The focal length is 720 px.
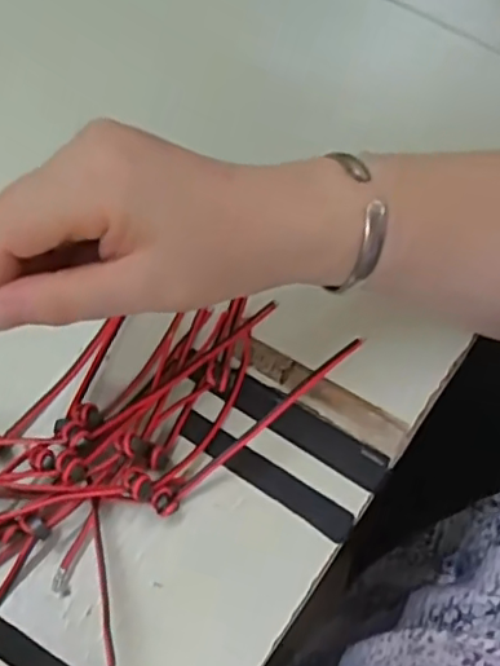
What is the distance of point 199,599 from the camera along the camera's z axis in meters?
0.32

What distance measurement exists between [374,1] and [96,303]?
0.32 meters

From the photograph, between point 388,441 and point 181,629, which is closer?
point 181,629

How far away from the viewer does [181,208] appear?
10.44 inches

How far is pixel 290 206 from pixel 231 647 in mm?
191

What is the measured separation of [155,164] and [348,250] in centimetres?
9.1

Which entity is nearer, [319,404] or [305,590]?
[305,590]

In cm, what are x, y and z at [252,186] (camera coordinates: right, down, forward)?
(0.0, -5.2, 28.1)

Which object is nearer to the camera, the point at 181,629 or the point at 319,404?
the point at 181,629

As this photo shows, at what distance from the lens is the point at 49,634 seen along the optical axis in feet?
1.00

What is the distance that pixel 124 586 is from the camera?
1.041 feet

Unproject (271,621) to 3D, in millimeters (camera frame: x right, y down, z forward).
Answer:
(10, 131, 314)

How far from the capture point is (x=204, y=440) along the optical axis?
1.155ft

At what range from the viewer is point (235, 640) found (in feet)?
1.02

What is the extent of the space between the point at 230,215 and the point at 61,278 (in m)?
0.07

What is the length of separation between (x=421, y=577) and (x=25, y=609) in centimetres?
30.0

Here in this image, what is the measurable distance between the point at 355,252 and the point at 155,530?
154 mm

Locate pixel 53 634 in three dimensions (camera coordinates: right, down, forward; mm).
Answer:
(-89, 136, 304)

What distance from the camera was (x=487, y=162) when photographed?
348mm

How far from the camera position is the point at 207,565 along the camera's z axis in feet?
1.07

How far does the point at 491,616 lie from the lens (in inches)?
10.80
